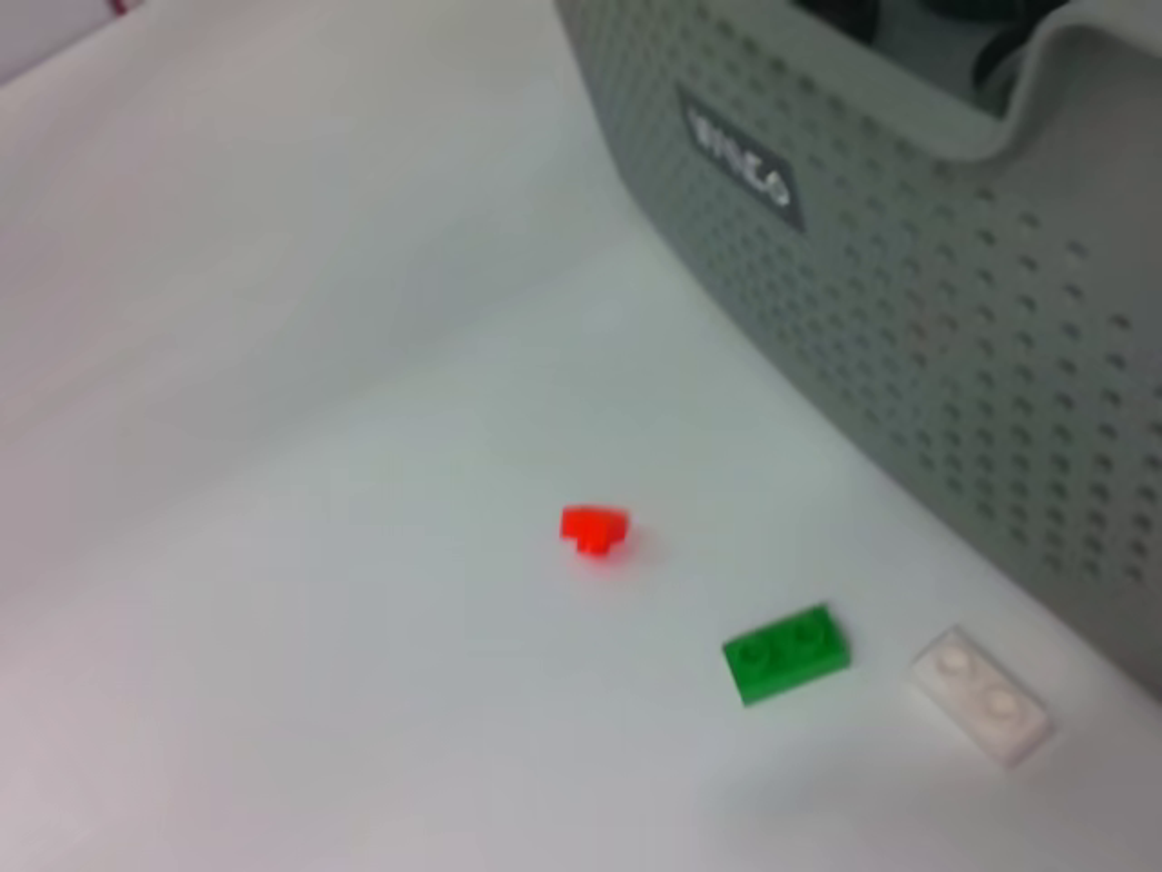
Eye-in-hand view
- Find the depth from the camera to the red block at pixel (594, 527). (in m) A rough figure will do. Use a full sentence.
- The estimated depth of the red block at pixel (594, 527) from the camera is 0.34 m.
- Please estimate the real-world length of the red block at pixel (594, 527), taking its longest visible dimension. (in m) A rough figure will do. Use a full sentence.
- The longest visible dimension of the red block at pixel (594, 527) is 0.02 m.
